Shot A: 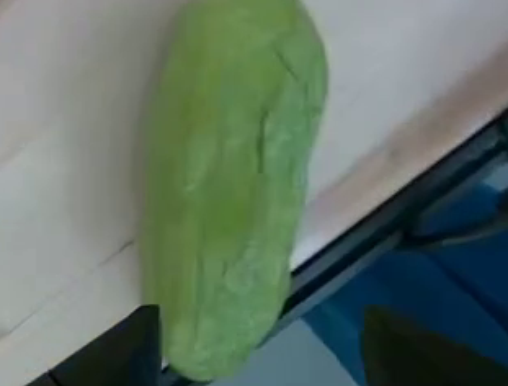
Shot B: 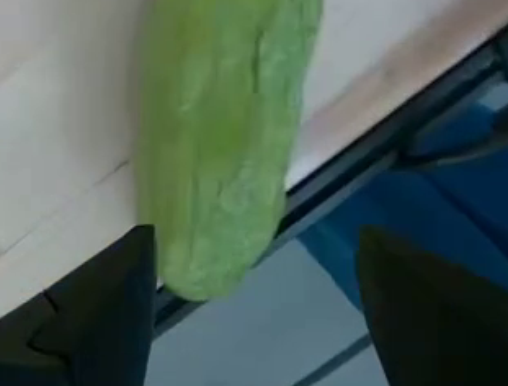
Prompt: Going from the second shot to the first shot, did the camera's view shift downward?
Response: no

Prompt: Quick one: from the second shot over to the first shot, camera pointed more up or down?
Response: up

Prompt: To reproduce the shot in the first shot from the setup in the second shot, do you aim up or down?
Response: up

